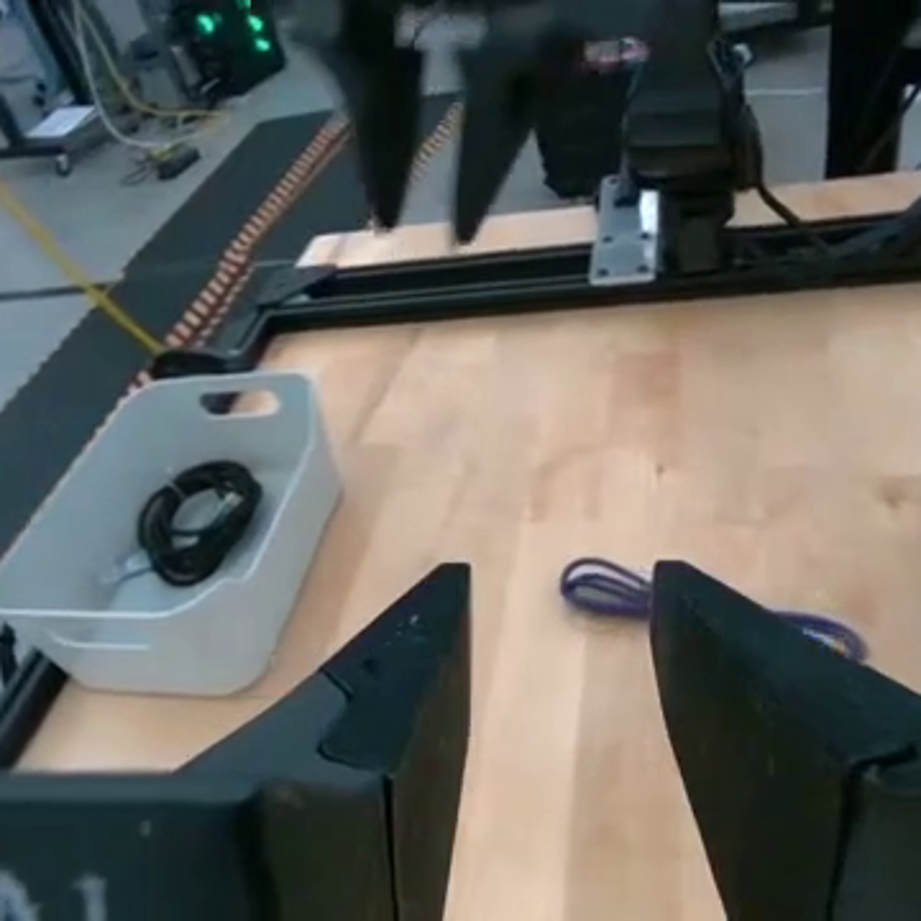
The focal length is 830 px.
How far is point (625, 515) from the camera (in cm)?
49.3
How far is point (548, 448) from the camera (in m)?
0.550
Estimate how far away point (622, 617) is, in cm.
44.0
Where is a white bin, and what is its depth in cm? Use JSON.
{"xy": [136, 635], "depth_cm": 41.3}
